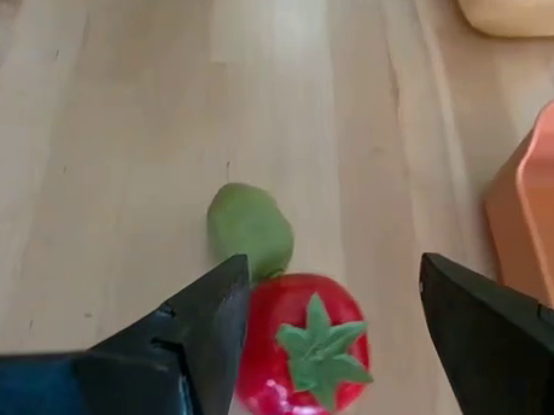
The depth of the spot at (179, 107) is 27.9 centimeters.
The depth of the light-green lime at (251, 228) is 20.8 centimeters.
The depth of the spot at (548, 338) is 6.0 centimeters.
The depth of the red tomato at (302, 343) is 15.9 centimeters.
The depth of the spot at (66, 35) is 29.8 centimeters.
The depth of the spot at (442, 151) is 28.1 centimeters.
